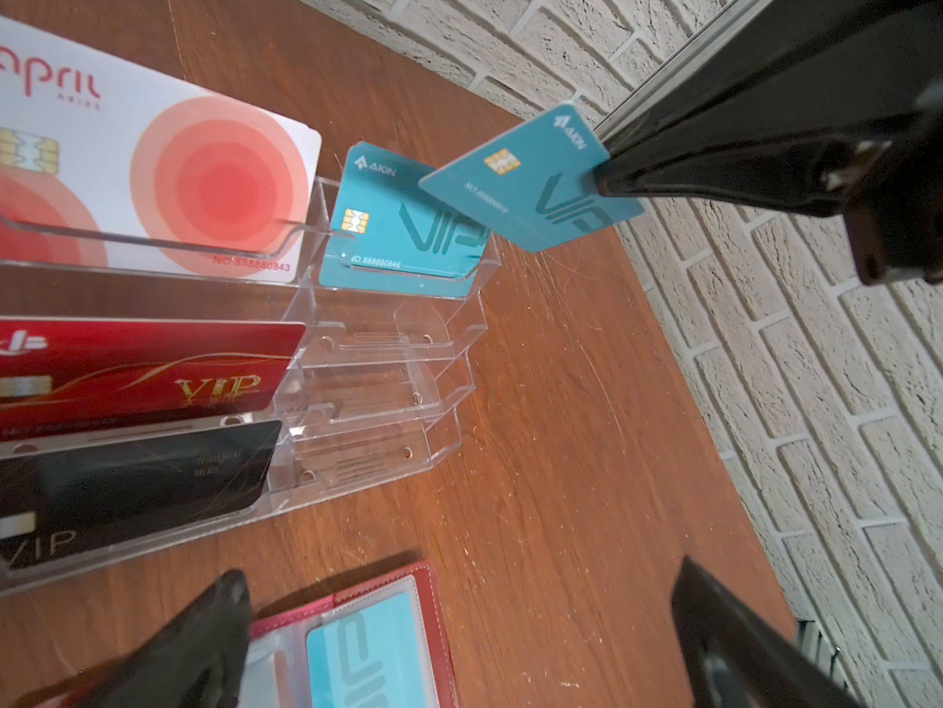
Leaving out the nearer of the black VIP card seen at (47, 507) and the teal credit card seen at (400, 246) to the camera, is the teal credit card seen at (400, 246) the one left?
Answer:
yes
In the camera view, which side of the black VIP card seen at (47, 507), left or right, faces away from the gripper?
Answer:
left
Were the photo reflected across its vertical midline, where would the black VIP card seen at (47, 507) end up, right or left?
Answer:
right
